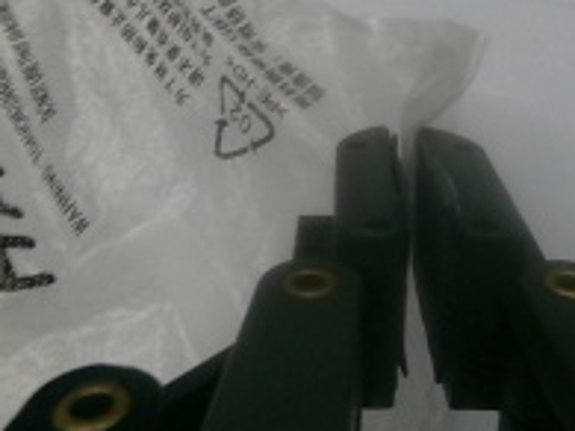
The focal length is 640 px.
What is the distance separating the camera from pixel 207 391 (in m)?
0.07

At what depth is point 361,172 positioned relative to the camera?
0.315 ft

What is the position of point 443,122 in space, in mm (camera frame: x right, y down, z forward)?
(34, -20, 137)

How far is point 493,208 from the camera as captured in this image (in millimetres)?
83

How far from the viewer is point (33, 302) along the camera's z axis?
0.430ft

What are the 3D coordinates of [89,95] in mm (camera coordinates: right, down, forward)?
(-48, -30, 162)

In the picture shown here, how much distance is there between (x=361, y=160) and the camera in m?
0.10

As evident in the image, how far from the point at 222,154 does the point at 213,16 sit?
3.9cm

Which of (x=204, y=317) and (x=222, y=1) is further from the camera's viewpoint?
(x=222, y=1)

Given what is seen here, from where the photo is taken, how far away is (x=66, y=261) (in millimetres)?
137

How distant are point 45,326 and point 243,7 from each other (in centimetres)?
8.6

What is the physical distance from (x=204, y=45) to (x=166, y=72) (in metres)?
0.01

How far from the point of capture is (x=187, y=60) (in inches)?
6.11

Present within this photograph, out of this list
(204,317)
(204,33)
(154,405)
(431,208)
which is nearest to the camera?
(154,405)

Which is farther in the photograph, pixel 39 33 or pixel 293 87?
pixel 39 33

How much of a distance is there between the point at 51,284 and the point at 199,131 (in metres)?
0.04

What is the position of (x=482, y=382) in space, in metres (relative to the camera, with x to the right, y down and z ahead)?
(0.024, 0.021, 0.080)

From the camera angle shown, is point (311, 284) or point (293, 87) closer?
point (311, 284)

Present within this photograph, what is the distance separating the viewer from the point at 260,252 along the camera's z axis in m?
0.13

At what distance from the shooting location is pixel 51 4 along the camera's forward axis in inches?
6.77

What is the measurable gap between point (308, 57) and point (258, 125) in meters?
0.02

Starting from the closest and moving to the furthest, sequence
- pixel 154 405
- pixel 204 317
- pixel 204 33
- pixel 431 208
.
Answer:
1. pixel 154 405
2. pixel 431 208
3. pixel 204 317
4. pixel 204 33
